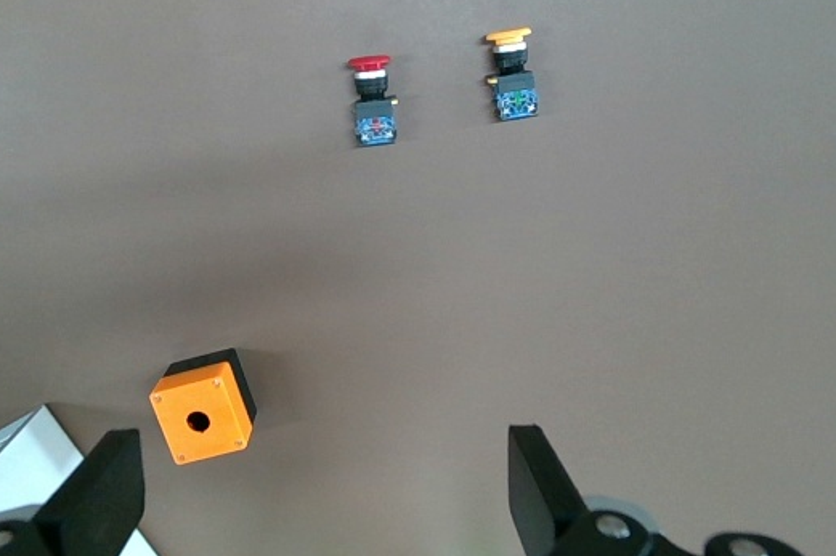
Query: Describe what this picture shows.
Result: A grey surface holds a red-capped and a yellow-capped push button, an orange and black box with a round hole, and part of a white object, with black gripper fingers at the bottom edge.
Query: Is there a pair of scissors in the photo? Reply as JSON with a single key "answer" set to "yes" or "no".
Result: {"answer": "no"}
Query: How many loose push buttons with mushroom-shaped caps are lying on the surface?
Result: Two
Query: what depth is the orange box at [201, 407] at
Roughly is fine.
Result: Roughly 57 centimetres
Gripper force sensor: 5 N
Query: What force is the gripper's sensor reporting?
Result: 5 N
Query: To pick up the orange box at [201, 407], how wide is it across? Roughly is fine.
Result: Roughly 9 centimetres
